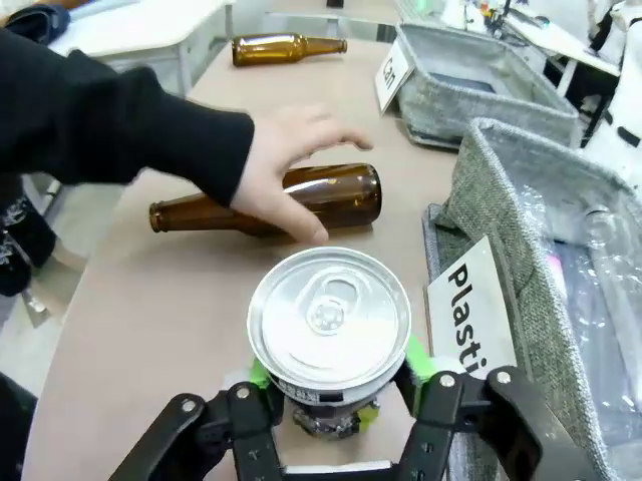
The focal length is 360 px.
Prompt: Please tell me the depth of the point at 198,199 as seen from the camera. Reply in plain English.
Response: Somewhere near 282 millimetres.

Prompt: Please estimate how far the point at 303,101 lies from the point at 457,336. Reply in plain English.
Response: Roughly 372 millimetres.

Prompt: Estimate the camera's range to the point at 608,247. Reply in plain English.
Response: About 299 millimetres from the camera.

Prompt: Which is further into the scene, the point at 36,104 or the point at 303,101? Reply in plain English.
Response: The point at 303,101 lies farther out.

